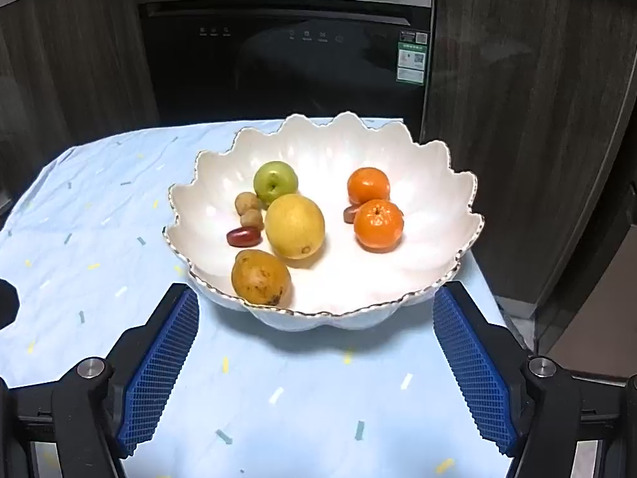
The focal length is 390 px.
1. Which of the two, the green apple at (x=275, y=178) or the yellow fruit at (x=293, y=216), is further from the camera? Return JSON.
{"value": "green apple"}
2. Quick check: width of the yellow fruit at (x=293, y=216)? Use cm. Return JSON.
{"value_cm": 5.2}
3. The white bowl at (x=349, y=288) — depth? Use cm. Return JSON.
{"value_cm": 33.1}
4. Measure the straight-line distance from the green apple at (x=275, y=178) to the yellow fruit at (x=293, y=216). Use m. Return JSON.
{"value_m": 0.076}
